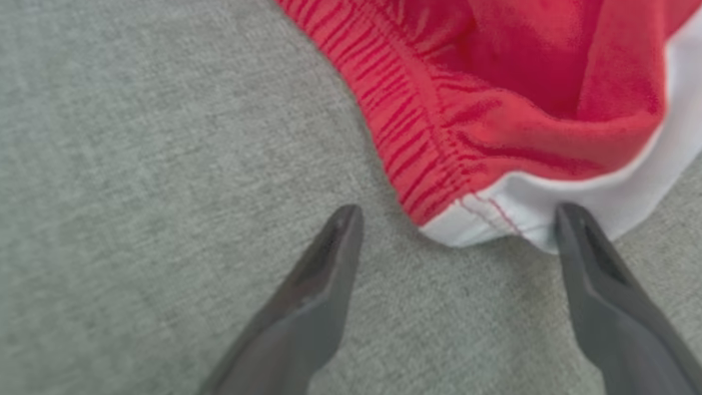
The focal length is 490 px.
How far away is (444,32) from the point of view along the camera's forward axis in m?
0.106

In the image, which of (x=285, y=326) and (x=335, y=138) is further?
(x=335, y=138)

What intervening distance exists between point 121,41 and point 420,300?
81 mm

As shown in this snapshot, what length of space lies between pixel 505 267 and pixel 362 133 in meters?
0.042

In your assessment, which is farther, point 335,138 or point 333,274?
point 335,138

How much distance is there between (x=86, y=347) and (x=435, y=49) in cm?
8.5

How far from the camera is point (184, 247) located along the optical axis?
96mm

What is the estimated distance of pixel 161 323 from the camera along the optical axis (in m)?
0.091

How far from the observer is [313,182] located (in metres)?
0.102

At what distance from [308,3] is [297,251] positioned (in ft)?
0.189

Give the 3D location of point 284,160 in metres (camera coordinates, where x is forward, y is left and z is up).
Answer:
(0.103, 0.013, 0.008)

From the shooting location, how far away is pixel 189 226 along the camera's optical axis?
3.81 inches

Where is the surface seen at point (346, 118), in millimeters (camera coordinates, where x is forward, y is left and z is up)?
(108, 1, 17)

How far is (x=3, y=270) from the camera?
92 mm

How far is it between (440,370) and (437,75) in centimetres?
6.1

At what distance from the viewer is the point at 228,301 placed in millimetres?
93

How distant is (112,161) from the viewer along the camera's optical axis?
10.0 centimetres

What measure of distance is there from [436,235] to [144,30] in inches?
2.97

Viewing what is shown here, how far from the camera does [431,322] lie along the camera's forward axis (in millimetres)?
96

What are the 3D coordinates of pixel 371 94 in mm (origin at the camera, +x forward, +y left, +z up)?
(108, -4, 23)

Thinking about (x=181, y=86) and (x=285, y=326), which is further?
(x=181, y=86)
